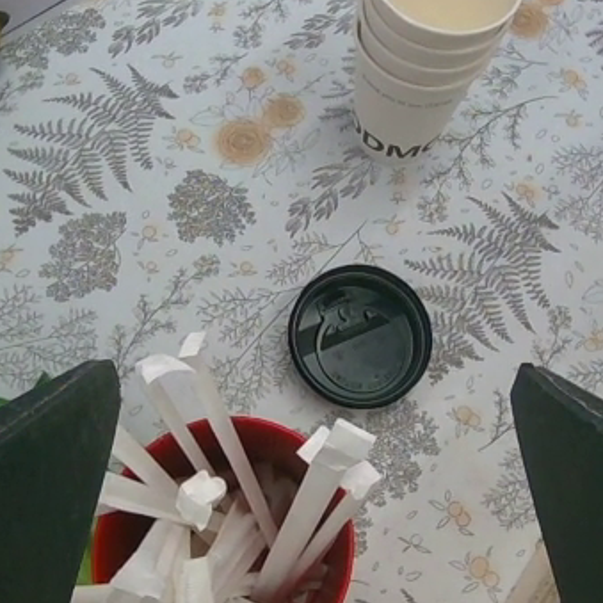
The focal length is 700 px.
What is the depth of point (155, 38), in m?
0.544
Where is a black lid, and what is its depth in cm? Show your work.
Position in the image: (358, 321)
Endpoints: (360, 265), (360, 408)
Apparent span = 408 - 265 = 143 px
Real span ≈ 9.2 cm
Depth = focal length · real span / apparent span = 700 · 9.2 / 143 = 45.0 cm
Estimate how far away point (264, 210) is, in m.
0.498
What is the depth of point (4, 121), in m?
0.508
